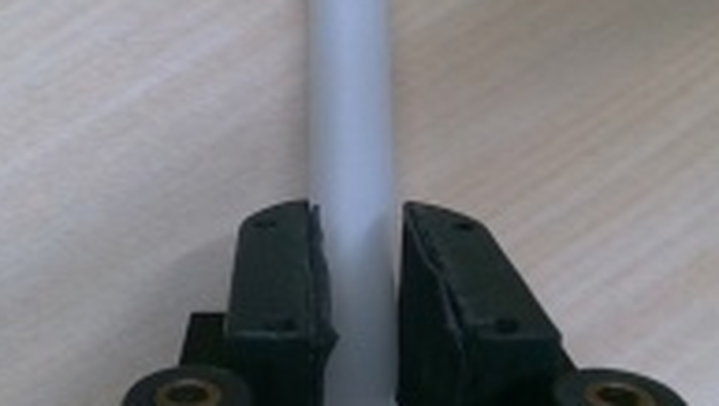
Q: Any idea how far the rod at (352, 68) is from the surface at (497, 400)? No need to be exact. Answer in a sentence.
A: The distance from the rod at (352, 68) to the surface at (497, 400) is 2 in.
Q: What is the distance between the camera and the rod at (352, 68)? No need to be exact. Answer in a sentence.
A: Along the camera's viewing axis, the rod at (352, 68) is 4 in out.
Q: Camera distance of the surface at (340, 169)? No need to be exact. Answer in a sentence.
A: From the viewpoint of this photo, the surface at (340, 169) is 4 in away.
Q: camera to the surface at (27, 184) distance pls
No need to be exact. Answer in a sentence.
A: The surface at (27, 184) has a depth from the camera of 4 in.
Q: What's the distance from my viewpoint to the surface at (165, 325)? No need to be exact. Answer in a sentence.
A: The range from the camera to the surface at (165, 325) is 4 in.
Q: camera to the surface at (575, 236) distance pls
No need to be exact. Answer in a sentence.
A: The camera depth at the surface at (575, 236) is 5 in.
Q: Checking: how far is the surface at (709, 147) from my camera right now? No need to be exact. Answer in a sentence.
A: From the viewpoint of this photo, the surface at (709, 147) is 5 in away.
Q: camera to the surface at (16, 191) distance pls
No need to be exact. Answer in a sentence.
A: In camera coordinates, the surface at (16, 191) has a depth of 4 in.
